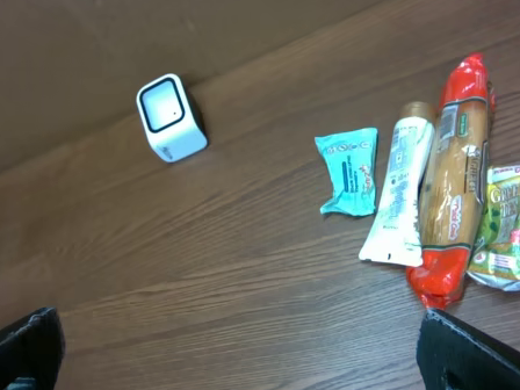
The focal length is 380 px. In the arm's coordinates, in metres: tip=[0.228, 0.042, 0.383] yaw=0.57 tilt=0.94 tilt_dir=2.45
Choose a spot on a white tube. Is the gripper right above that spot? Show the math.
White tube: at (392, 245)
Where the gripper would land: (375, 359)
Error right in the picture ≈ 0.039 m
Error up in the picture ≈ 0.119 m
Picture right, in the arm's axes = (cos(yaw), sin(yaw)) = (cos(0.57), sin(0.57)) = (0.842, 0.540)
Picture up, in the arm's axes = (-sin(yaw), cos(yaw)) = (-0.540, 0.842)
Move = error right × picture right + error up × picture up = 0.039 × (0.842, 0.540) + 0.119 × (-0.540, 0.842) = (-0.031, 0.121) m
Goal = tip + move = (0.228, 0.042) + (-0.031, 0.121) = (0.197, 0.163) m
Distance to move = √((-0.031)² + 0.121²) = 0.125 m
Lined up (within 0.02 m)? 0.125 ≥ 0.02, so no
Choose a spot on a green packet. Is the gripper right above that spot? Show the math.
Green packet: at (500, 266)
Where the gripper would land: (375, 359)
Error right in the picture ≈ 0.133 m
Error up in the picture ≈ 0.081 m
Picture right, in the arm's axes = (cos(yaw), sin(yaw)) = (cos(0.57), sin(0.57)) = (0.842, 0.540)
Picture up, in the arm's axes = (-sin(yaw), cos(yaw)) = (-0.540, 0.842)
Move = error right × picture right + error up × picture up = 0.133 × (0.842, 0.540) + 0.081 × (-0.540, 0.842) = (0.068, 0.140) m
Goal = tip + move = (0.228, 0.042) + (0.068, 0.140) = (0.296, 0.182) m
Distance to move = √(0.068² + 0.140²) = 0.156 m
Lined up (within 0.02 m)? 0.156 ≥ 0.02, so no
